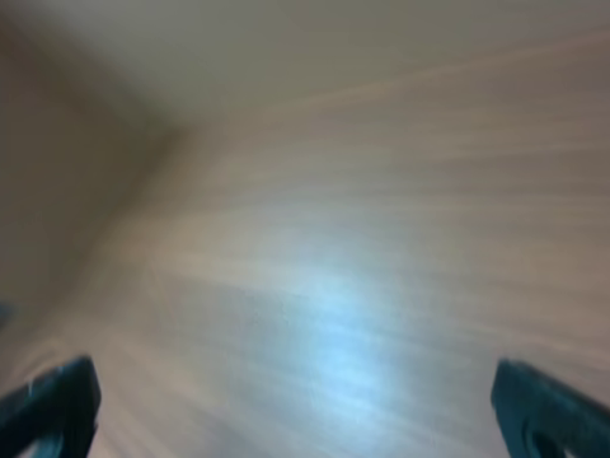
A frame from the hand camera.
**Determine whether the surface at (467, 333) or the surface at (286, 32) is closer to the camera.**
the surface at (467, 333)

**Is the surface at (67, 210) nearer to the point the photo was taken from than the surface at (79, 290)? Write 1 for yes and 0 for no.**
0

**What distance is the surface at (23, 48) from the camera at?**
836 mm

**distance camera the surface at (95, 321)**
686 mm

